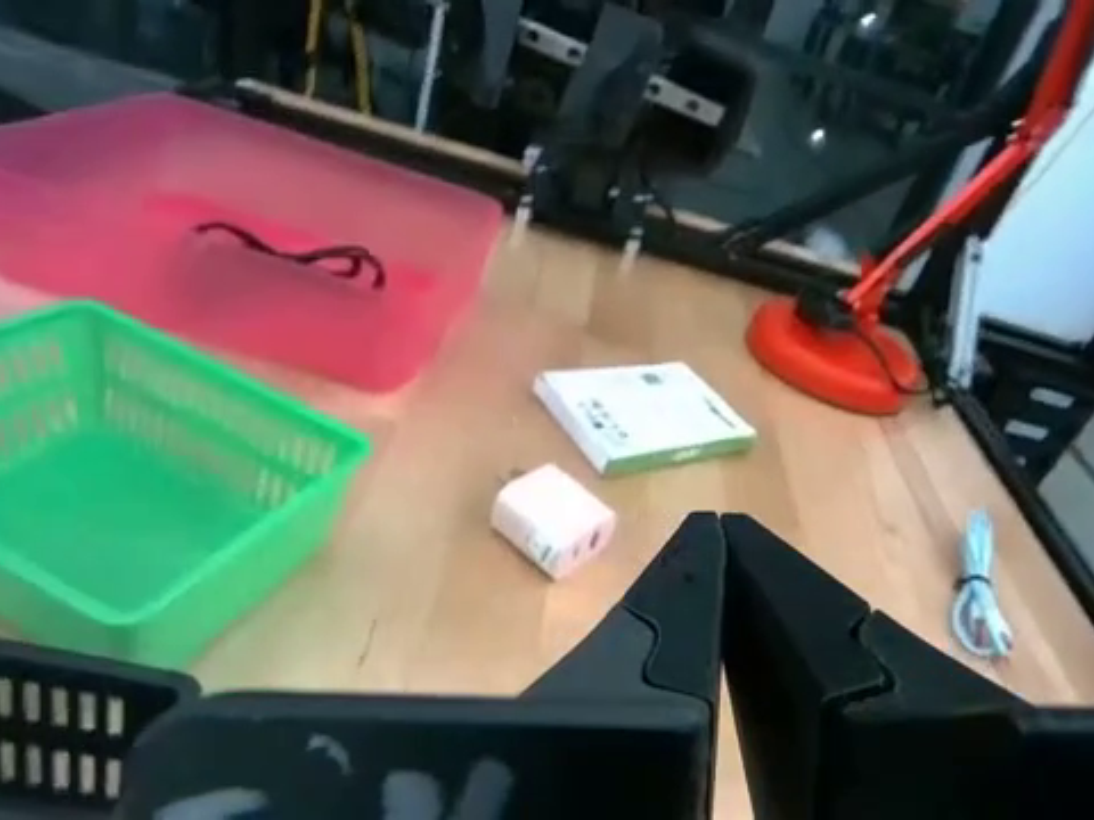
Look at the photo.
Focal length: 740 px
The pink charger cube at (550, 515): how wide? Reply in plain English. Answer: 5.2 cm, roughly.
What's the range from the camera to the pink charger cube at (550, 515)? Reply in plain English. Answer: Depth: 33.6 cm.
